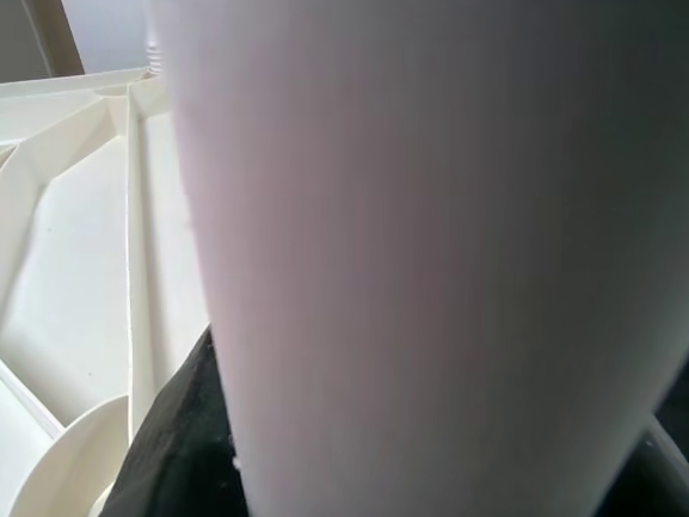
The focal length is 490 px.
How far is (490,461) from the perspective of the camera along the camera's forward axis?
60 millimetres

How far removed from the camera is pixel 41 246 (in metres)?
0.269

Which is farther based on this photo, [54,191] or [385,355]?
[54,191]

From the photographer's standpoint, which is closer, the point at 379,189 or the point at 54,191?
the point at 379,189

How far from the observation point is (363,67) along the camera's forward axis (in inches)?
1.91

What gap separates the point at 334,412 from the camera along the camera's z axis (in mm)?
60

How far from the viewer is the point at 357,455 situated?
2.43 inches

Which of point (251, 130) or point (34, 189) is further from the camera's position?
point (34, 189)

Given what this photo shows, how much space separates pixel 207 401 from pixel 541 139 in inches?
2.03

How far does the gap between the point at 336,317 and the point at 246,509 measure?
1.15 inches

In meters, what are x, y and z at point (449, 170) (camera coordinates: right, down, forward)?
(0.011, -0.009, 0.050)

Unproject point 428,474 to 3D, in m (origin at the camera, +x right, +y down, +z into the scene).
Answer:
(0.010, 0.027, 0.061)

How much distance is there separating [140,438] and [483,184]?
0.173ft

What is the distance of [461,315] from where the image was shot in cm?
5.4

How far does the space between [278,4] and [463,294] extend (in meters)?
0.036

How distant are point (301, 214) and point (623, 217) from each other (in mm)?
34

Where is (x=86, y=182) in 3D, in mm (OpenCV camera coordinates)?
(-181, -54, 333)

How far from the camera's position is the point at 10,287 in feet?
0.779

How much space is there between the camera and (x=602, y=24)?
44mm

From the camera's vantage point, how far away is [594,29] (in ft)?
0.146

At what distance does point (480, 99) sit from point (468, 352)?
0.027 meters
